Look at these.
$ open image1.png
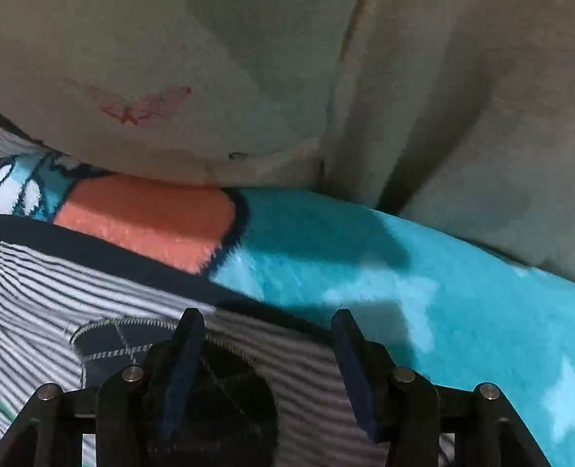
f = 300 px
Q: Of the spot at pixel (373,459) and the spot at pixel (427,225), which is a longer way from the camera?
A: the spot at pixel (427,225)
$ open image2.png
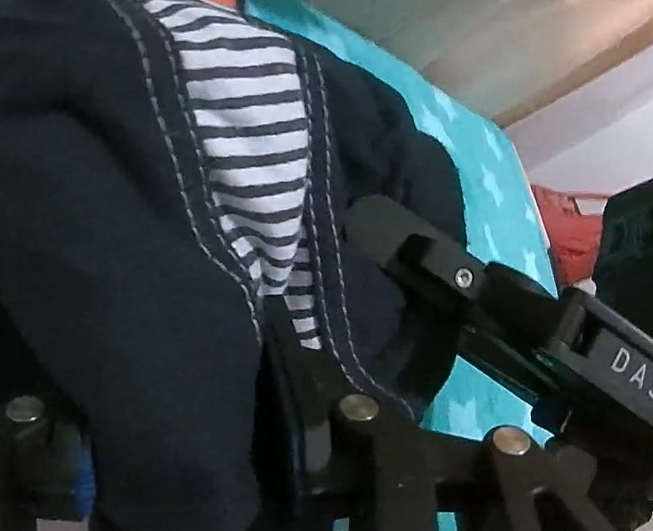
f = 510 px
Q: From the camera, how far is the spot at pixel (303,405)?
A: ~8.6 cm
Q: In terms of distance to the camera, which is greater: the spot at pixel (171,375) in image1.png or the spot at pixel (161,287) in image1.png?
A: the spot at pixel (161,287) in image1.png
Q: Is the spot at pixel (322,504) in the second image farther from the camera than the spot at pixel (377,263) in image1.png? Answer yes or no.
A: no
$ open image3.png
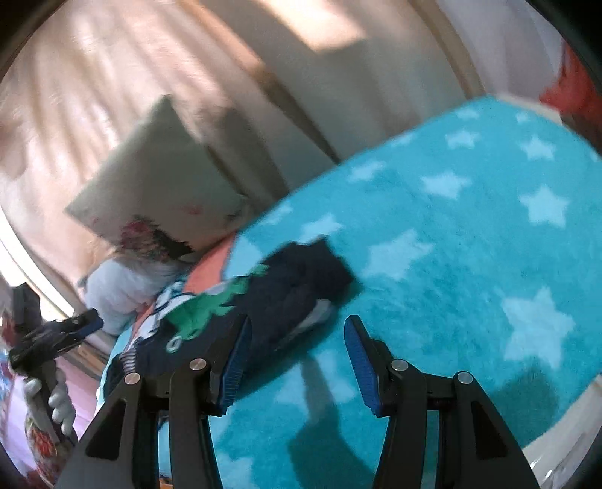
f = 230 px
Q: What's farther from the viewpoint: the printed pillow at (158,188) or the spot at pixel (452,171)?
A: the printed pillow at (158,188)
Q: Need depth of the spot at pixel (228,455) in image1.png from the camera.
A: ~10.5 cm
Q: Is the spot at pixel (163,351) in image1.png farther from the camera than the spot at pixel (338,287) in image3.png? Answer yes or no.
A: no
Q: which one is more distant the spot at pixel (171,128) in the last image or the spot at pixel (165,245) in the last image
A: the spot at pixel (165,245) in the last image
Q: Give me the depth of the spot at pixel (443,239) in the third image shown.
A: ~14.3 cm
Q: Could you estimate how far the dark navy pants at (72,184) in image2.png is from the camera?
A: ~8.2 cm
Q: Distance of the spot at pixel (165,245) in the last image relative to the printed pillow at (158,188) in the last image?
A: ~11.9 cm
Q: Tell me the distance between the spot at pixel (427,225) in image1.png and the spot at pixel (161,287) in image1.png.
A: ~14.9 cm
